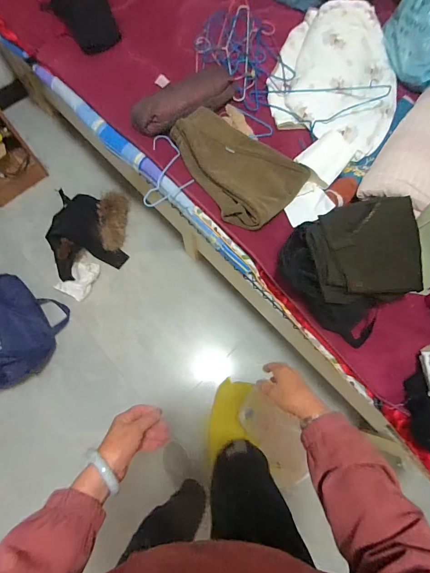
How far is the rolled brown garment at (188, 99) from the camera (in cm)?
104.3
